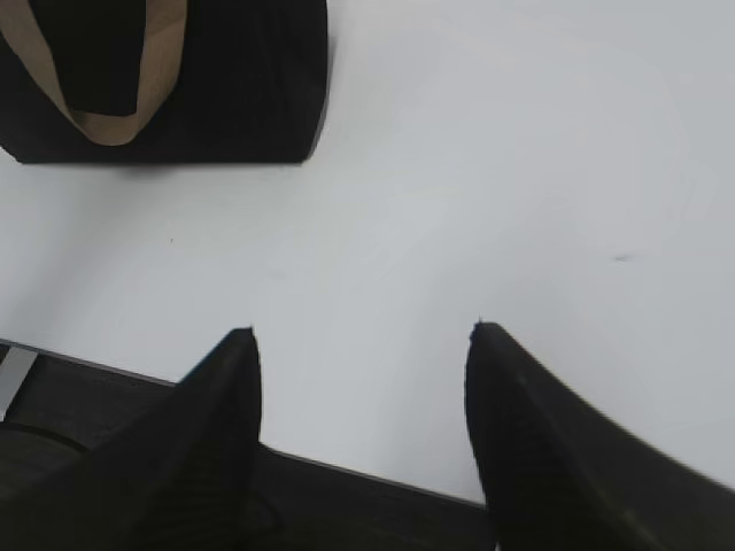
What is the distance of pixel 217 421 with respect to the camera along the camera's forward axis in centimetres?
8.9

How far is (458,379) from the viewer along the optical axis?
1.156ft

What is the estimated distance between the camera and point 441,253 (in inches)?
15.64

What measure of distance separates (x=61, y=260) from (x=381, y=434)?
265 millimetres

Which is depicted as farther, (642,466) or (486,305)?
(486,305)

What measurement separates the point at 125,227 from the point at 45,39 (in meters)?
0.14

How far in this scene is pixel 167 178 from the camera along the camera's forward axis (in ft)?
1.46

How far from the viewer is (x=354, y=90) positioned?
481 mm

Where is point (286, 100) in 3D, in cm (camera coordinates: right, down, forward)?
(-6.0, -11.0, 40.3)

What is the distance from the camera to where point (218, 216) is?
42.5 cm

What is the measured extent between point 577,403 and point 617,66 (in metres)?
0.46

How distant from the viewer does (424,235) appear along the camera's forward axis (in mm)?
405

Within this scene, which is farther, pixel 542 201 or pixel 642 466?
pixel 542 201

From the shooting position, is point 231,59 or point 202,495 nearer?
point 202,495

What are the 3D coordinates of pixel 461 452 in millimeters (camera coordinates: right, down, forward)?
(53, 116, 331)

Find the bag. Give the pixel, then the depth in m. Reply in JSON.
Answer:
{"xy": [194, 82], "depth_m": 0.393}

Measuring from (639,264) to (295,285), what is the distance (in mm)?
234

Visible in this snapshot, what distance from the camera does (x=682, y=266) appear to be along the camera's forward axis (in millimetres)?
381
